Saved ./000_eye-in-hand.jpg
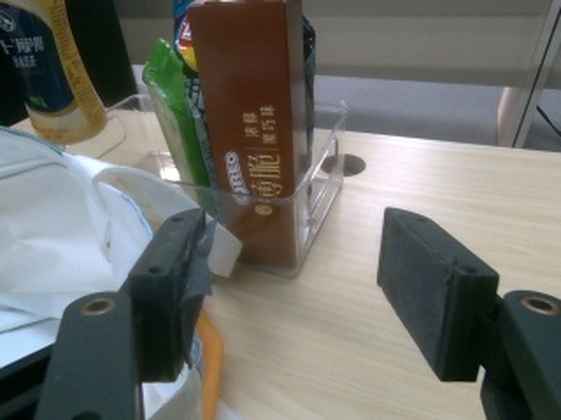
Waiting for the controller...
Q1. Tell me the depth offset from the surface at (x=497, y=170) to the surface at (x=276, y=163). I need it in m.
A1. -0.162

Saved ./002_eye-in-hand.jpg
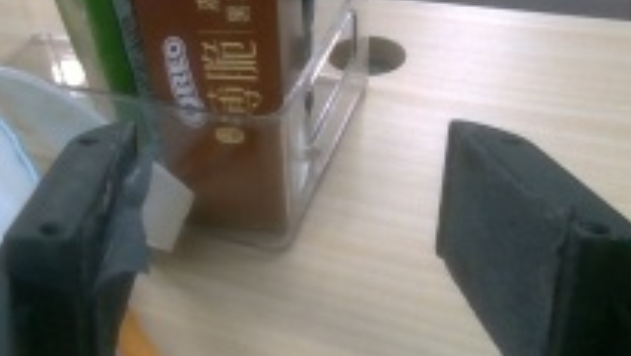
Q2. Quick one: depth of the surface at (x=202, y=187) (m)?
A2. 0.290

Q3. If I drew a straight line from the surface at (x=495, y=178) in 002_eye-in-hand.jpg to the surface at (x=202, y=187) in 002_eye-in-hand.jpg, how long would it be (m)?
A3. 0.214

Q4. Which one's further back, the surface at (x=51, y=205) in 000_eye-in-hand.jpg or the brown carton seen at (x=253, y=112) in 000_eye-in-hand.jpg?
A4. surface at (x=51, y=205) in 000_eye-in-hand.jpg

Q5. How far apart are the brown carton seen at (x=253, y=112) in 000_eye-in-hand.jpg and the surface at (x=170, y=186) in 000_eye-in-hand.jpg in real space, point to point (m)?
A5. 0.068

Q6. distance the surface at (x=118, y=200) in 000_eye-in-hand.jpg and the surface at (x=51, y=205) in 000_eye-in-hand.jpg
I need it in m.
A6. 0.165

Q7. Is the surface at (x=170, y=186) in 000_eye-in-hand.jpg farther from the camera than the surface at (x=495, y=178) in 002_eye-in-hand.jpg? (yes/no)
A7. yes

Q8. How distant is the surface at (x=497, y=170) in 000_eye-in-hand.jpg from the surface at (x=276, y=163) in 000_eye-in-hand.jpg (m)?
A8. 0.278

